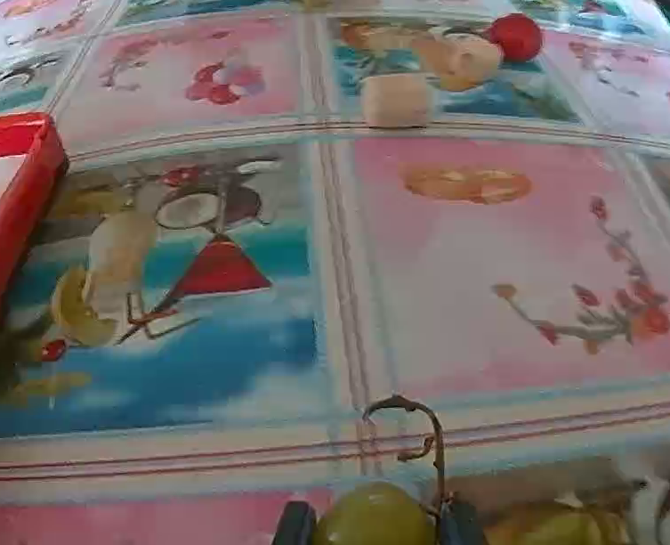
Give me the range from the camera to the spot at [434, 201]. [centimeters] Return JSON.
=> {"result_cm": 20.7}
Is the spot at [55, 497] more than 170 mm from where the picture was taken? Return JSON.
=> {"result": false}
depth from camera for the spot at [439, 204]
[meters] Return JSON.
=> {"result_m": 0.206}
